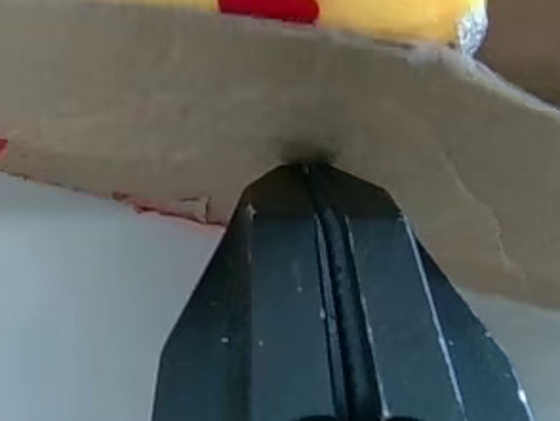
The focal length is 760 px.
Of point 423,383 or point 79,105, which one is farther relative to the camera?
point 79,105

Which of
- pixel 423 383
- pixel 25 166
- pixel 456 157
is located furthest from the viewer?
pixel 25 166

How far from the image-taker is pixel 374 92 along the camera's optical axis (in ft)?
0.267

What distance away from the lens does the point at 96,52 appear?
3.37 inches

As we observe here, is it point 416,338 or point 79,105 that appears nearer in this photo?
point 416,338

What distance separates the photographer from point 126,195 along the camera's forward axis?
0.129m

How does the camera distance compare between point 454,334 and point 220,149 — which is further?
point 220,149

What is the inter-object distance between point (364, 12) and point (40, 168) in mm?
64

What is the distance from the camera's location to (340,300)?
2.65 inches

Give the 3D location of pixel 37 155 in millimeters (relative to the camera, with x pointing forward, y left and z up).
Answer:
(116, 38, 9)

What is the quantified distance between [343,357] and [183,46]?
0.125 ft

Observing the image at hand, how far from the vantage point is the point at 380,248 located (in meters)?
0.072

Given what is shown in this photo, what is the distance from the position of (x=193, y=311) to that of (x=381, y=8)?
0.139 ft

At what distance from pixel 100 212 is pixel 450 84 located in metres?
0.078

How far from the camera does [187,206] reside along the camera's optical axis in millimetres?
127

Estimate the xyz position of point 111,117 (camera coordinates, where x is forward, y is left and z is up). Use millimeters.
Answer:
(93, 21, 12)

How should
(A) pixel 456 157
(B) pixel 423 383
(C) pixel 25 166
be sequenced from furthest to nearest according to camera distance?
1. (C) pixel 25 166
2. (A) pixel 456 157
3. (B) pixel 423 383

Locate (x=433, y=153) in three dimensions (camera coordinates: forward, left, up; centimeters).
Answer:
(9.0, -1.8, 0.7)

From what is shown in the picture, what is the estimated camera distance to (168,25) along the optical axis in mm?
78

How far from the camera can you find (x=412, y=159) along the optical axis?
92 millimetres

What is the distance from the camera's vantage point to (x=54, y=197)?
0.135 m
